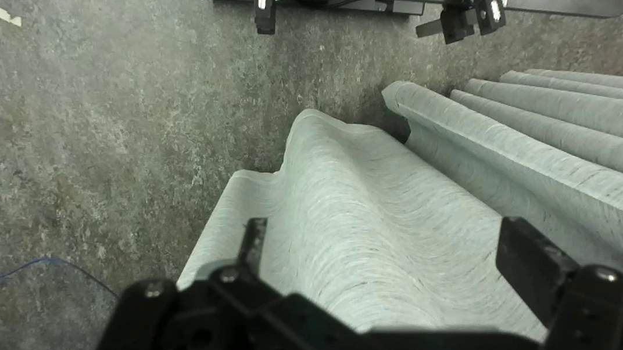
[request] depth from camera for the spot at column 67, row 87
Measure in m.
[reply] 1.228 m from the camera.
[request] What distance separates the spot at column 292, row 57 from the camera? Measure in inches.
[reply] It's about 47.9 in away.
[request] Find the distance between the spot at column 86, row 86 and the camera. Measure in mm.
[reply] That's 1228 mm.
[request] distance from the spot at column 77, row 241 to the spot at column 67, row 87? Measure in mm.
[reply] I get 484 mm.
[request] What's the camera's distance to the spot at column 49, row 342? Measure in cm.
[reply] About 143.7 cm.
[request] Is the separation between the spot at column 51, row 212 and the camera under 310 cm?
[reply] Yes.
